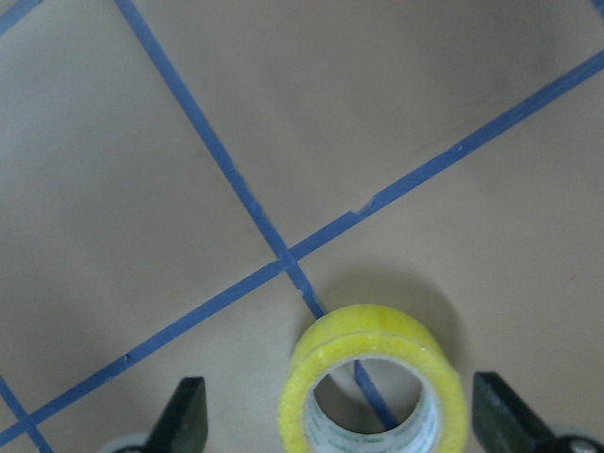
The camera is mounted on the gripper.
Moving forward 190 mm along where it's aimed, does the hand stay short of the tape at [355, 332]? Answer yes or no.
No
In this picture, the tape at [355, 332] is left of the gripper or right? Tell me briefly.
To grasp the tape at [355, 332], the jaws have to slide right.
